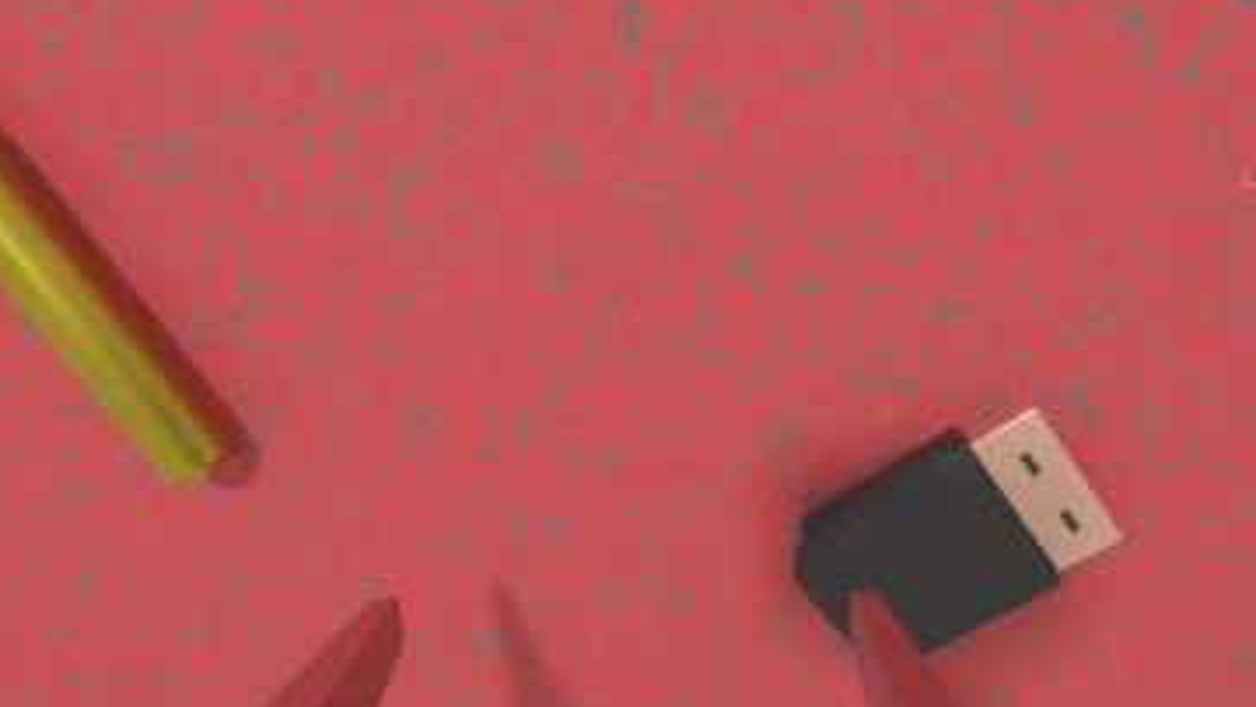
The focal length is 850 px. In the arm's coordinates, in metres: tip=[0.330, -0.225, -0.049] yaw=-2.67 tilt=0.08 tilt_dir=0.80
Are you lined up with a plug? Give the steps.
Plug: at (953, 530)
Spot straight below the gripper: (652, 501)
Gap right in the image ≈ 0.048 m
Gap up in the image ≈ 0.001 m
Image right, in the arm's axes = (cos(yaw), sin(yaw)) = (cos(-2.67), sin(-2.67)) = (-0.891, -0.454)
Image up, in the arm's axes = (-sin(yaw), cos(yaw)) = (0.454, -0.891)
Move = gap right × image right + gap up × image up = 0.048 × (-0.891, -0.454) + 0.001 × (0.454, -0.891) = (-0.042, -0.023) m
New position = tip + move = (0.330, -0.225) + (-0.042, -0.023) = (0.288, -0.248) m
Distance to move = √((-0.042)² + (-0.023)²) = 0.048 m
Lined up (within 0.02 m)? 0.048 ≥ 0.02, so no
